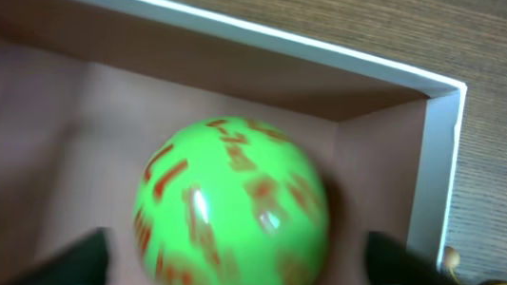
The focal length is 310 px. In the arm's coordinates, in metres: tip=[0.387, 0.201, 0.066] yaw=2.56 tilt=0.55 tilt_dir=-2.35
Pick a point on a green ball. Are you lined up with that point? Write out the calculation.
Green ball: at (231, 215)
Where the gripper would land: (243, 242)
Offset right in the image: about -0.004 m
Offset up in the image: about 0.008 m
Image right, in the arm's axes = (cos(yaw), sin(yaw)) = (cos(2.56), sin(2.56)) = (-0.836, 0.549)
Image up, in the arm's axes = (-sin(yaw), cos(yaw)) = (-0.549, -0.836)
Move = offset right * image right + offset up * image up = -0.004 * (-0.836, 0.549) + 0.008 * (-0.549, -0.836) = (-0.001, -0.009) m
Goal = tip + move = (0.387, 0.201) + (-0.001, -0.009) = (0.386, 0.192) m
Distance to move = sqrt((-0.001)^2 + (-0.009)^2) = 0.009 m
Lined up (within 0.02 m)? 0.009 < 0.02, so yes
